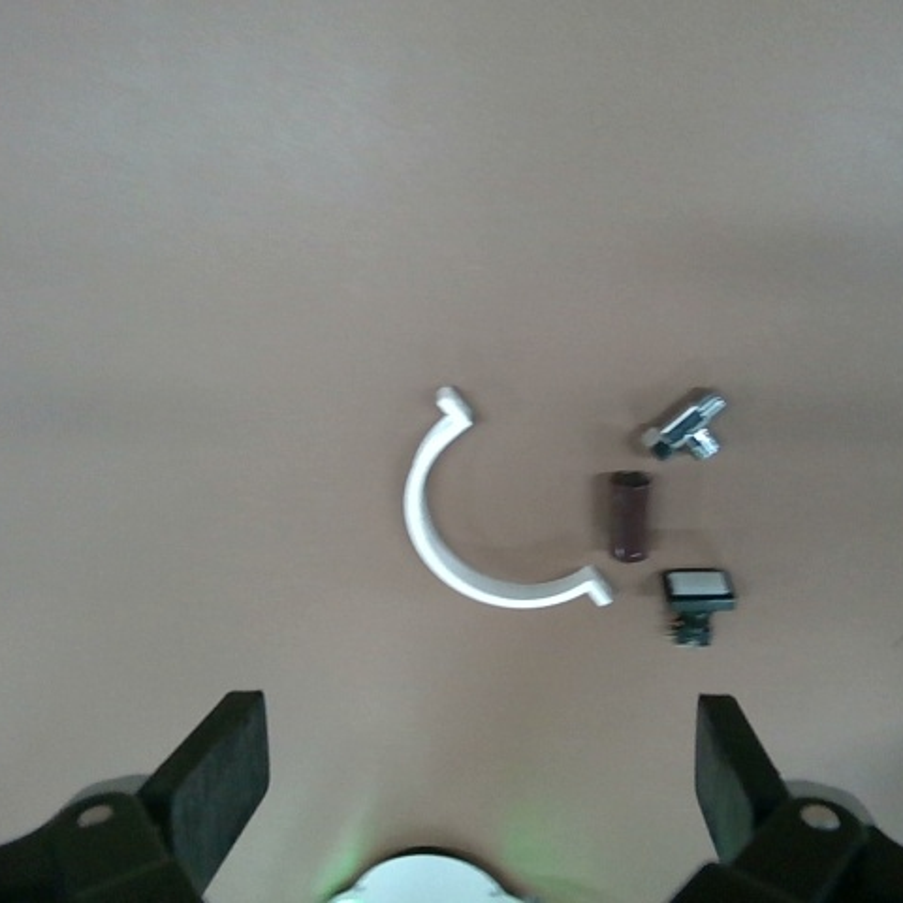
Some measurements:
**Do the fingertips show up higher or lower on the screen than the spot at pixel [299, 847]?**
higher

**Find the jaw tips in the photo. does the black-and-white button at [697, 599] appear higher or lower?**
higher

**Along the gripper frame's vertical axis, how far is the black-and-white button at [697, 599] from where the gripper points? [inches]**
down: 2.8

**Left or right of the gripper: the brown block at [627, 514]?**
right

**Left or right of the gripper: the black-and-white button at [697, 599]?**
right

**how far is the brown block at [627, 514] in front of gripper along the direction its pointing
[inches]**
13.9

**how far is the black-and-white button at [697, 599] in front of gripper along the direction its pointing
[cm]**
36.4

